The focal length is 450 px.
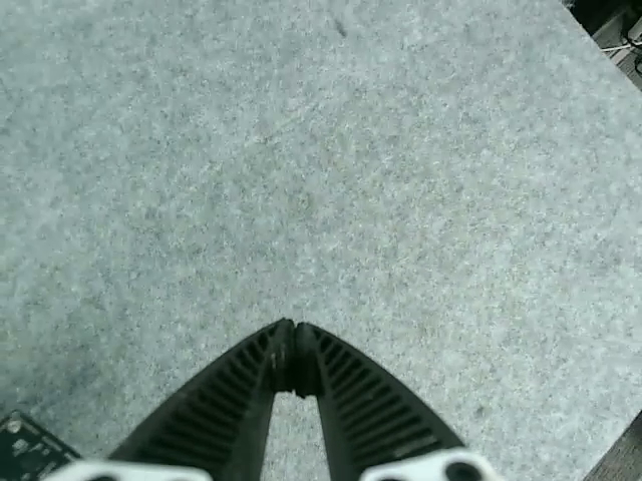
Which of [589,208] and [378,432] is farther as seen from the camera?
[589,208]

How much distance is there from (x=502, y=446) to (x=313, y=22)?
0.306 metres

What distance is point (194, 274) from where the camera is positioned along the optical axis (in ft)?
0.880

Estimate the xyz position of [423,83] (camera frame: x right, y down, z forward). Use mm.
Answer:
(64, -112, 323)

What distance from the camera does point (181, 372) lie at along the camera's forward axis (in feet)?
0.837

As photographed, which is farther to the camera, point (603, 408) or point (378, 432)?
point (603, 408)

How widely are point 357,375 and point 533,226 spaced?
0.249m

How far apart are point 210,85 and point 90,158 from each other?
87mm

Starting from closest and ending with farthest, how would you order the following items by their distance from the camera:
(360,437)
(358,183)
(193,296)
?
(360,437) < (193,296) < (358,183)

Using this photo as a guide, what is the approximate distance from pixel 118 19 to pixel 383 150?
0.642 ft

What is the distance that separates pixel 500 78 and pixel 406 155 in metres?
0.098

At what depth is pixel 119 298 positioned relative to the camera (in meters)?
0.259

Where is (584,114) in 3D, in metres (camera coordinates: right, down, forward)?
(0.186, -0.094, 0.337)

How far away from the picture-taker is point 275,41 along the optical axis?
0.313 m

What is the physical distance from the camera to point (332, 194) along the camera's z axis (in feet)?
0.962

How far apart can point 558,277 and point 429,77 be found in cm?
16.4

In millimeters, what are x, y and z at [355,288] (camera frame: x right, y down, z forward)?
(14, 29, 282)

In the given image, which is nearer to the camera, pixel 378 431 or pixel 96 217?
pixel 378 431

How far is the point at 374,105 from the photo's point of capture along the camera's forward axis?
31.3cm

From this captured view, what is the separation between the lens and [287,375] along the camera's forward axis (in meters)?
0.117

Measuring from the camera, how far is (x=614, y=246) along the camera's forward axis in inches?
12.43

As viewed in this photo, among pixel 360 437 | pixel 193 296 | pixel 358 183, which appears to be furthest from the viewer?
pixel 358 183

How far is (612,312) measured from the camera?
0.304 m
